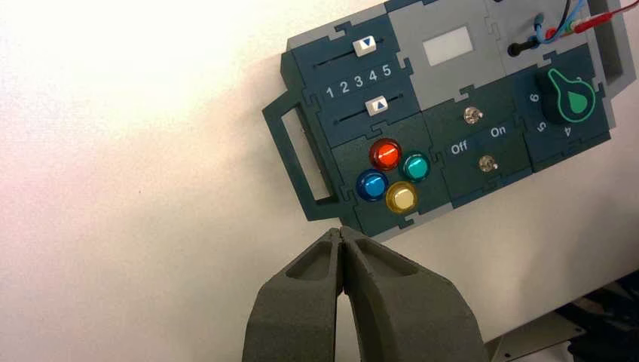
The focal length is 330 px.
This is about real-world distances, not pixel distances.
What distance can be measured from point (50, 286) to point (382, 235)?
1.301 feet

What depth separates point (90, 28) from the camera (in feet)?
1.184

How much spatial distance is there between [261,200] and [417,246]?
21.8 cm

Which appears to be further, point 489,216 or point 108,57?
point 489,216

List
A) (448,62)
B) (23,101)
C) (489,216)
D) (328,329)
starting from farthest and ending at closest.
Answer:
1. (489,216)
2. (23,101)
3. (448,62)
4. (328,329)

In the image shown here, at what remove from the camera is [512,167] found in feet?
1.159

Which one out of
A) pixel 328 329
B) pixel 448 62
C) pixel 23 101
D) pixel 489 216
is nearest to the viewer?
pixel 328 329

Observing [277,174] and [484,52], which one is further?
[277,174]

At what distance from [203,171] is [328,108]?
0.178 m

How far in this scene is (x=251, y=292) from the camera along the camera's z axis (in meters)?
0.422

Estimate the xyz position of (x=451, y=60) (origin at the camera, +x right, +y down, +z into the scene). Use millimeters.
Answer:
(135, -124, 330)

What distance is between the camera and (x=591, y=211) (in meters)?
0.476

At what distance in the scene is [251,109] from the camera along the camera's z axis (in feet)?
1.295

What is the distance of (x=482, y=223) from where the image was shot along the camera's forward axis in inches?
17.88

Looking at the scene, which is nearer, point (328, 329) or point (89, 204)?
point (328, 329)

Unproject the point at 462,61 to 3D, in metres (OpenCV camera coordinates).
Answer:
(0.147, -0.124, 0.332)

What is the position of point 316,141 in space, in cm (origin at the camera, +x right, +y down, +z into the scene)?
(-0.2, -4.0, 32.1)

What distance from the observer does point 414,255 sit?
44.6 centimetres

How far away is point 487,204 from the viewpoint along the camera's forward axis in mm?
452

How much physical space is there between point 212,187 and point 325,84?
0.189 metres

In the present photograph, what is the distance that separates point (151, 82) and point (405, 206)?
1.045 feet

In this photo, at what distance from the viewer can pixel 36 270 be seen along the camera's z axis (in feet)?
1.257

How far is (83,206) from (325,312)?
417 millimetres
